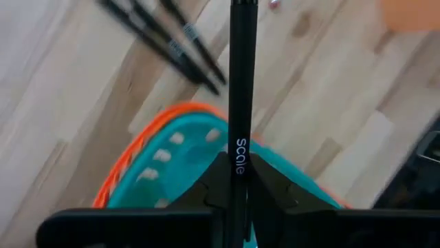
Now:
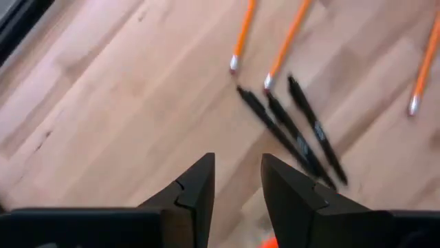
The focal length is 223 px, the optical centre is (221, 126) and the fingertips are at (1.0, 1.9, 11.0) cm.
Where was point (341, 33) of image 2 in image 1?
out of view
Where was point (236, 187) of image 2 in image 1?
[117, 107]
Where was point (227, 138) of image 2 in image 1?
[96, 56]
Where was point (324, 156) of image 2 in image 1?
[202, 59]
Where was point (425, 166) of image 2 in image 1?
[291, 53]
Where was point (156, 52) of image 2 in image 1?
out of view
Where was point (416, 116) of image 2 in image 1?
[279, 6]
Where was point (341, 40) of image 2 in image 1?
out of view
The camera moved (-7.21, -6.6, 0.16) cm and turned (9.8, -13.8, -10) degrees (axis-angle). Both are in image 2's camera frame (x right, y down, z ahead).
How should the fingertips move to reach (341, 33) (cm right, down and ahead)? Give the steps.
Match in image 1: out of view, so can't triangulate
Depth ≈ 25.5 cm
Right of the camera = (x − centre x) × depth / focal length = (341 − 221) × 25.5 / 223 = 13.7 cm
Down from the camera = (y − centre y) × depth / focal length = (33 − 126) × 25.5 / 223 = -10.6 cm
Offset = (right, down, depth) − fingertips = (13.7, -10.6, 25.5) − (1.0, 1.9, 11.0) = (12.7, -12.5, 14.5) cm
Between the fingers? no
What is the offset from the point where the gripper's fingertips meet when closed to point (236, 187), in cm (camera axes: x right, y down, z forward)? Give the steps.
Match in image 1: (117, 107)
Lens distortion: small
Corrected for the turn = (117, 107) rotated by (-9.8, 13.8, 10) degrees = (178, 133)
Shift in x = 178 − 236 = -58 px
Pixels from centre = 178 − 221 = -43 px
Depth = (focal length × move right − pixels from centre × move ahead) / shift = (223 × (-7.21) − (-43) × 0.16) / (-58) = (-1607.83 − (-6.88)) / (-58) = -1600.95 / (-58) = 27.6 cm
Right of the camera = (x − centre x) × depth / focal length = (236 − 221) × 27.6 / 223 = 1.9 cm
Down from the camera = (y − centre y) × depth / focal length = (187 − 126) × 27.6 / 223 = 7.5 cm
Offset = (right, down, depth) − fingertips = (1.9, 7.5, 27.6) − (1.0, 1.9, 11.0) = (0.9, 5.6, 16.6) cm
Between the fingers? no
